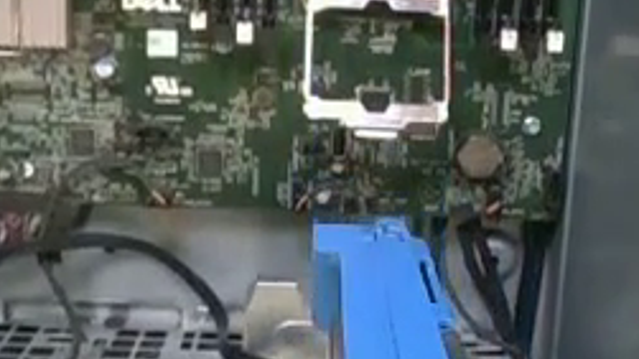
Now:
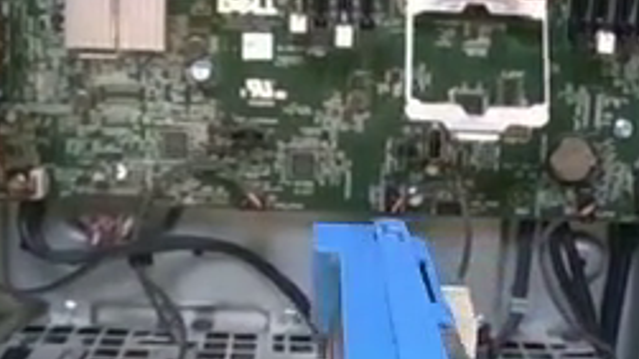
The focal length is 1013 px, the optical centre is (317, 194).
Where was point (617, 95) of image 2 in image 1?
[525, 92]
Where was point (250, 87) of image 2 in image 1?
[156, 85]
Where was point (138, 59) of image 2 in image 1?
[42, 56]
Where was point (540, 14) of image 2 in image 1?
[443, 10]
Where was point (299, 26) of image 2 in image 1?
[198, 23]
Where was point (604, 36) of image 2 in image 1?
[507, 33]
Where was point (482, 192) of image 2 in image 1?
[390, 189]
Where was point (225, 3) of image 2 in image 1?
[129, 0]
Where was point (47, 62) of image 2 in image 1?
out of view
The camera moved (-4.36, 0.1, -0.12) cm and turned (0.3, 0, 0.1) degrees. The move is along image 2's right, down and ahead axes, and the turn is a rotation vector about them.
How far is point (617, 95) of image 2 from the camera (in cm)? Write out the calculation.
In image 1: (525, 92)
Lens distortion: small
With the camera's turn undone = (525, 92) rotated by (-0.3, 0, -0.1) degrees = (525, 97)
Shift in x = 525 − 617 = -92 px
Pixels from centre = 525 − 317 = 208 px
Depth = (focal length × move right − pixels from centre × move ahead) ÷ shift = (1013 × (-4.36) − 208 × (-0.12)) ÷ (-92) = (-4416.68 − (-24.96)) ÷ (-92) = -4391.72 ÷ (-92) = 47.7 cm
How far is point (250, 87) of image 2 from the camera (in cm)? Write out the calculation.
In image 1: (156, 85)
Lens distortion: small
With the camera's turn undone = (156, 85) rotated by (-0.3, 0, -0.1) degrees = (156, 91)
Shift in x = 156 − 250 = -94 px
Pixels from centre = 156 − 317 = -161 px
Depth = (focal length × move right − pixels from centre × move ahead) ÷ shift = (1013 × (-4.36) − (-161) × (-0.12)) ÷ (-94) = (-4416.68 − 19.32) ÷ (-94) = -4436 ÷ (-94) = 47.2 cm
